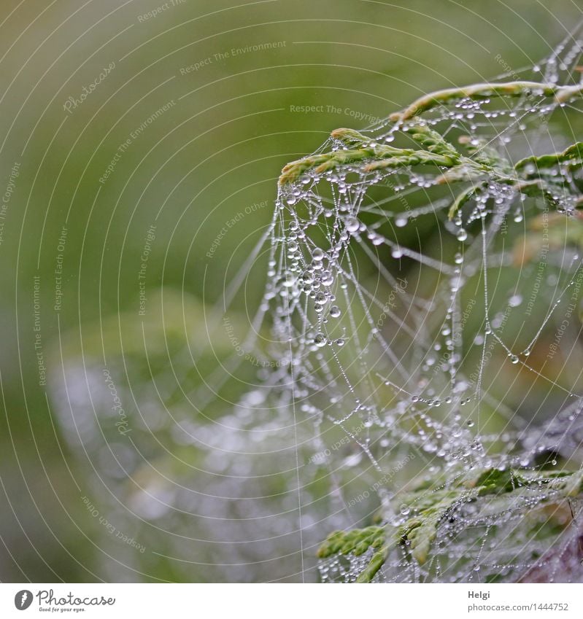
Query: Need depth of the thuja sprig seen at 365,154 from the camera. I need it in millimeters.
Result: I'd estimate 128 millimeters.
